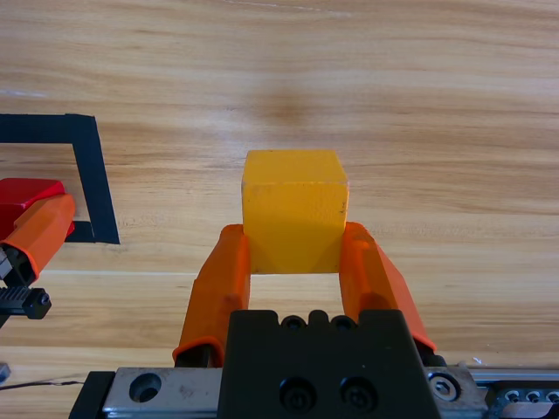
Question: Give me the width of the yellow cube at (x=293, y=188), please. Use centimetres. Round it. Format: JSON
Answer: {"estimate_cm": 4}

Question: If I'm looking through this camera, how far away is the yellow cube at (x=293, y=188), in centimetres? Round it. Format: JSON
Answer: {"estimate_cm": 13}

